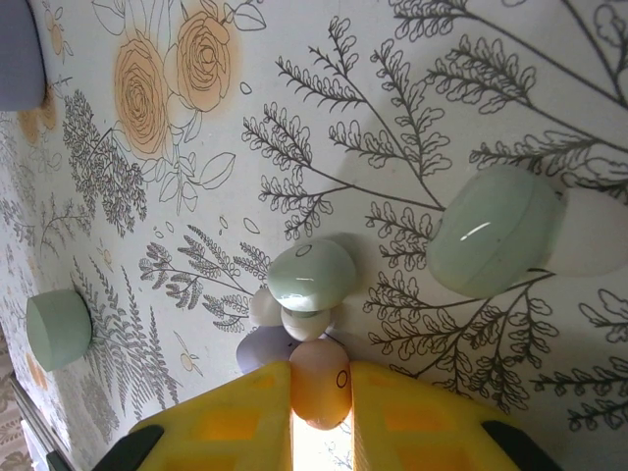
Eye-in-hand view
Q1. Is the flowered tablecloth near x=512, y=409 further away from the camera than the lilac bud near x=263, y=350? Return a boolean.
A1. False

Q2. Is the closed mint case near x=496, y=231 further away from the camera than the whitish bud near x=306, y=322? Return a boolean.
A2. False

Q3. Is the greenish bud near x=312, y=275 further away from the camera than the spot at x=204, y=384? Return a boolean.
A3. False

Q4. Is the spot at x=301, y=323 further away from the camera than the spot at x=27, y=142? Return a boolean.
A4. False

Q5. Is the spot at x=241, y=168 further away from the camera than the spot at x=391, y=155? Return a boolean.
A5. True

Q6. What distance separates the spot at x=446, y=191 from the camera? (Unit: cm)
A6. 7.0cm

Q7. Determine whether the spot at x=295, y=314 is positioned at a distance of less than 14cm from the camera. Return a boolean.
A7. True

